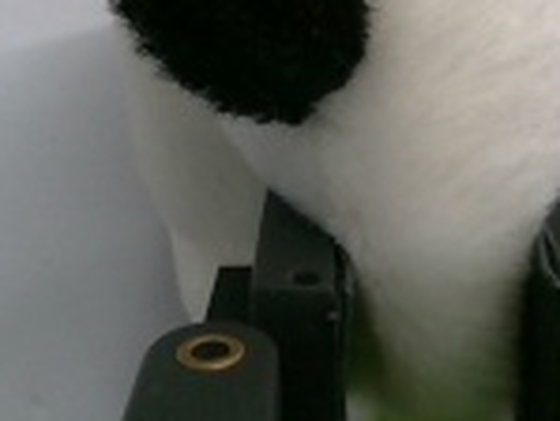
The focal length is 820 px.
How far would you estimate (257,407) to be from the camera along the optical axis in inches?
2.54

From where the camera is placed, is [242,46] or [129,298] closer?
[242,46]

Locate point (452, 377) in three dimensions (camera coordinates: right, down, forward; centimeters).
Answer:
(2.0, 1.9, 9.1)

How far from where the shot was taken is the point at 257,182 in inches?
4.12

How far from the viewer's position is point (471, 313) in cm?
8.7

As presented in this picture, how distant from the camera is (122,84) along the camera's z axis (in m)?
0.17

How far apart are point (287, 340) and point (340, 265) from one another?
1.2cm

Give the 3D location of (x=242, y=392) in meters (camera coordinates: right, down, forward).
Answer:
(-0.003, 0.015, 0.067)

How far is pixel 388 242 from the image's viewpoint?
0.09 metres

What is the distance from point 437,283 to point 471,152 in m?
0.02

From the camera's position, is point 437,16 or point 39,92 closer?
point 437,16

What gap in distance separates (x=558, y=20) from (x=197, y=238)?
57mm

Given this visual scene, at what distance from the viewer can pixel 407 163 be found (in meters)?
0.09

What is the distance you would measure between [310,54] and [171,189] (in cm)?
3.7

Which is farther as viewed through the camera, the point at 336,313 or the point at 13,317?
the point at 13,317

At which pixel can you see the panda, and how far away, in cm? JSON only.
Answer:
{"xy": [490, 69], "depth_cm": 9.5}

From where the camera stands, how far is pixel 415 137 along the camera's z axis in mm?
96

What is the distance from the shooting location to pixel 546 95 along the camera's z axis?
9.7cm
